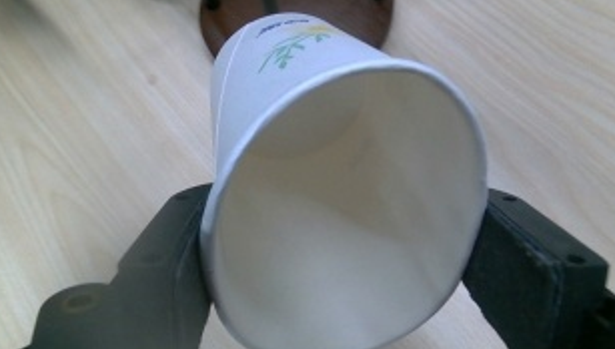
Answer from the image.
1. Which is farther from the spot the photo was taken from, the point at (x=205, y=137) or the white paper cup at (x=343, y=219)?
Farther: the point at (x=205, y=137)
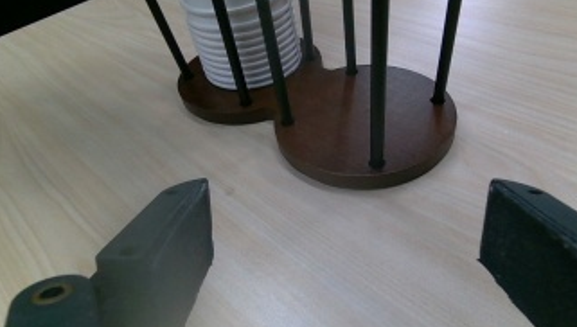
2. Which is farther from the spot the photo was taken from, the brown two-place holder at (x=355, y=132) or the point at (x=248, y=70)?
Farther: the point at (x=248, y=70)
